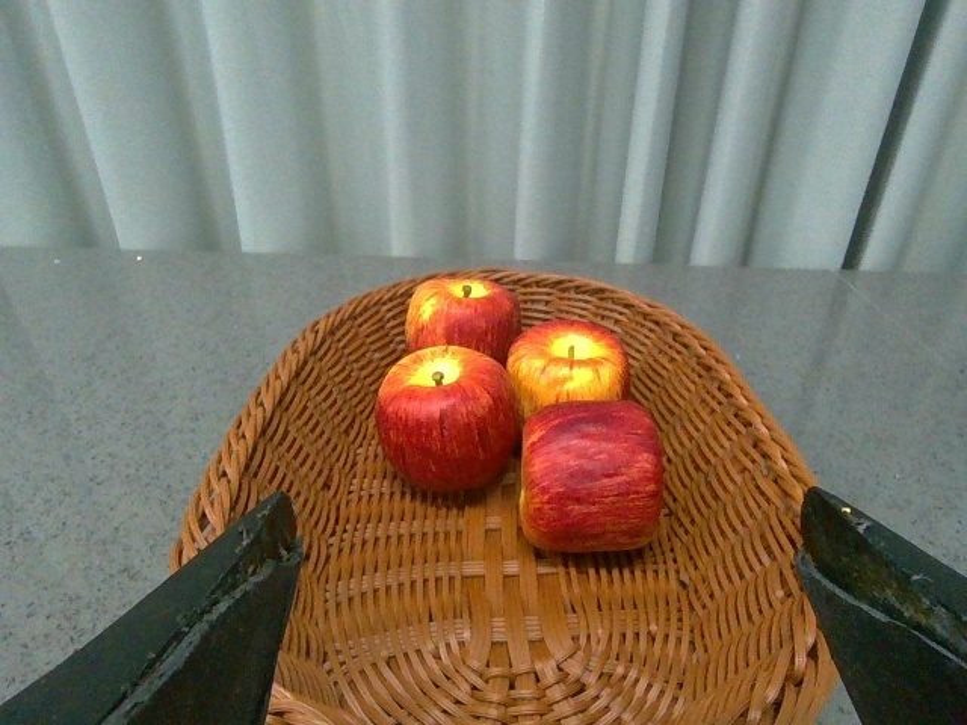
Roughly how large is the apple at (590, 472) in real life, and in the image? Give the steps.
Actual span ≈ 6.3 cm
Edges: (590, 402), (590, 550)
Apparent span = 550 - 402 = 148 px
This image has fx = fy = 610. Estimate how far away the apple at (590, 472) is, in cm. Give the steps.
Distance from the camera = focal length * actual span / apparent span = 610 * 6.3 / 148 = 26.0 cm
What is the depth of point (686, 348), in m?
0.343
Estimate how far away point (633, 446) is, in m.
0.247
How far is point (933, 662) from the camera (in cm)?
7.3
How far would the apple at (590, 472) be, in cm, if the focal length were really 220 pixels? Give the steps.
Distance from the camera = focal length * actual span / apparent span = 220 * 6.3 / 148 = 9.4 cm
